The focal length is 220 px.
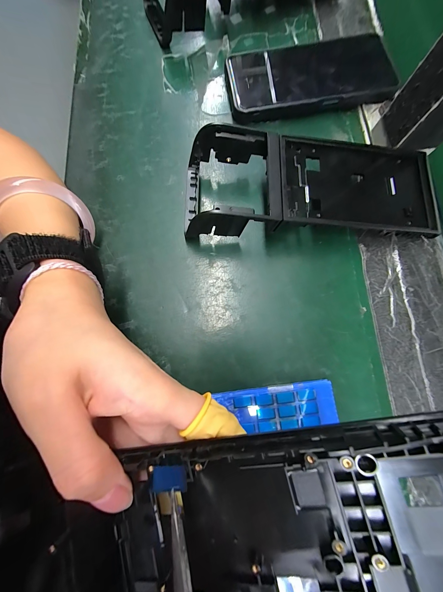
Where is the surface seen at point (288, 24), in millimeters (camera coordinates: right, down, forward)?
(80, -323, 262)

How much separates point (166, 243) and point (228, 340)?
0.102 meters

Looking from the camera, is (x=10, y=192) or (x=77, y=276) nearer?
(x=77, y=276)

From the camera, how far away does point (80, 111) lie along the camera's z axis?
0.235 metres

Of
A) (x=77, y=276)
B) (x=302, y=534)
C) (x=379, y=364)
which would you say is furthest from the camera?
(x=379, y=364)

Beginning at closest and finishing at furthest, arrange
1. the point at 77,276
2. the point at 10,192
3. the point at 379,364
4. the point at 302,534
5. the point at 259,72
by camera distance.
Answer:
1. the point at 302,534
2. the point at 77,276
3. the point at 10,192
4. the point at 379,364
5. the point at 259,72

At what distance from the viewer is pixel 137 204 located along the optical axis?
20.7cm

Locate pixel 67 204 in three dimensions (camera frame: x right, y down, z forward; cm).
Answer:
(-11.6, -6.9, 16.6)

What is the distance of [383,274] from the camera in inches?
7.59

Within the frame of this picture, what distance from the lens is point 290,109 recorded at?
218 mm

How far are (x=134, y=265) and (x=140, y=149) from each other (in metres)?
0.123

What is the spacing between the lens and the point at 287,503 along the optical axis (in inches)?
2.82

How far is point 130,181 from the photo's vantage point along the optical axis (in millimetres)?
212

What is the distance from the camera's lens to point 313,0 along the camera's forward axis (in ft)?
0.873

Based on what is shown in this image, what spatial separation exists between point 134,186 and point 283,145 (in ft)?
0.451

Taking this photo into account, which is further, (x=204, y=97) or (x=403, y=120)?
(x=204, y=97)

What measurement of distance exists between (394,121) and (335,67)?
0.315 ft

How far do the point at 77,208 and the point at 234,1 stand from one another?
1.035 ft

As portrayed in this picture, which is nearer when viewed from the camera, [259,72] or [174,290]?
[174,290]

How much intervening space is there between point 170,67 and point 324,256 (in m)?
0.269

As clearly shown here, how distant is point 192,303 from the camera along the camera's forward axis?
7.36 inches

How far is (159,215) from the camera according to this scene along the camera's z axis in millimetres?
204

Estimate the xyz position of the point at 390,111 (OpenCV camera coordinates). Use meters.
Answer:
(0.150, -0.163, 0.195)
